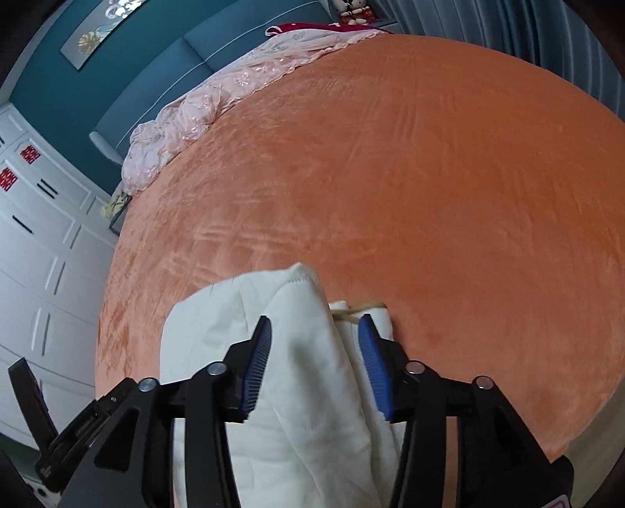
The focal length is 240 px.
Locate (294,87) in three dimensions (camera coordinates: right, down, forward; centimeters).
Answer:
(-7.6, -64.9, 73.0)

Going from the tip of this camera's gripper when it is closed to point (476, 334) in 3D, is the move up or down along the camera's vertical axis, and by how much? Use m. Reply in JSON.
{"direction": "down", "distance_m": 0.029}

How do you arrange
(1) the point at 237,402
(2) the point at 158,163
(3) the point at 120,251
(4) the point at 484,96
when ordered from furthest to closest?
(2) the point at 158,163 → (3) the point at 120,251 → (4) the point at 484,96 → (1) the point at 237,402

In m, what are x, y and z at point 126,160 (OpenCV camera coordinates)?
(-1.217, -0.659, 1.116)

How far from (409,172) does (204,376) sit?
333 millimetres

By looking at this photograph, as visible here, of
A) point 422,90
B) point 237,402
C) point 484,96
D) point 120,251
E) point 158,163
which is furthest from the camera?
point 158,163

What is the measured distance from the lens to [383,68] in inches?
20.83

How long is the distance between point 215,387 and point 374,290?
0.683ft

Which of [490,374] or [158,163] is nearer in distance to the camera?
[490,374]

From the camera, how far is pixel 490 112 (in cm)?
28.6

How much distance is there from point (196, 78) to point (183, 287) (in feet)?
4.928

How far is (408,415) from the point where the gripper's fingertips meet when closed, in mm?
75

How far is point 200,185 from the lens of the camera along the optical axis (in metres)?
0.620

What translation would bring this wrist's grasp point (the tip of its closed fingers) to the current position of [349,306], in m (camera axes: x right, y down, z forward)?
(0.036, 0.010, 0.126)

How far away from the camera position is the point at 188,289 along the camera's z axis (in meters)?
0.413

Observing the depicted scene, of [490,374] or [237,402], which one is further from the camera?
[490,374]

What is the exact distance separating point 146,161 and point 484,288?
4.994ft

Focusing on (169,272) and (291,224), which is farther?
(169,272)

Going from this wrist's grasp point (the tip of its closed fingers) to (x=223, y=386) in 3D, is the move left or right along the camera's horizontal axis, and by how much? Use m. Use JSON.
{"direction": "left", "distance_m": 0.031}

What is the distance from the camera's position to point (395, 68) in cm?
50.4

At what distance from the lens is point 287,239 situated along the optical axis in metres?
0.348

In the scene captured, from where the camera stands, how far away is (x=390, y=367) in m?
0.076

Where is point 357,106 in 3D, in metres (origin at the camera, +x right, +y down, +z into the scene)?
(0.095, -0.347, 0.456)

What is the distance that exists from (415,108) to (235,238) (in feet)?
1.385

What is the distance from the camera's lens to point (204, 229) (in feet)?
1.584

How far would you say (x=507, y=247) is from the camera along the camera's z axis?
19.7 centimetres

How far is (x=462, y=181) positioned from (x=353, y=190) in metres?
0.155
